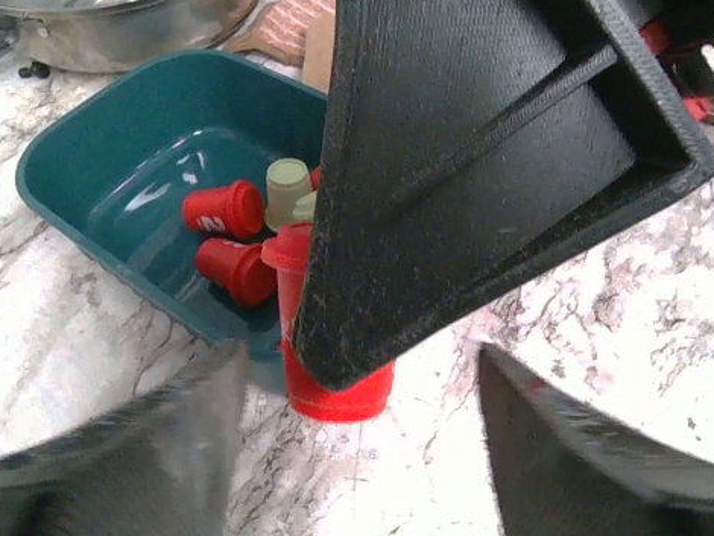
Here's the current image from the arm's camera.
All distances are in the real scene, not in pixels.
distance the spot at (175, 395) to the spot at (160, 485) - 0.02 m
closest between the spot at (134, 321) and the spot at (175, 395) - the spot at (175, 395)
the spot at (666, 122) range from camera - 0.09 m
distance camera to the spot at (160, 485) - 0.09 m
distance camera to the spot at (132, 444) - 0.08 m
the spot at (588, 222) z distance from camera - 0.10 m
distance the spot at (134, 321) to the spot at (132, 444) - 0.29 m
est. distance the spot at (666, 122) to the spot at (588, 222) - 0.02 m
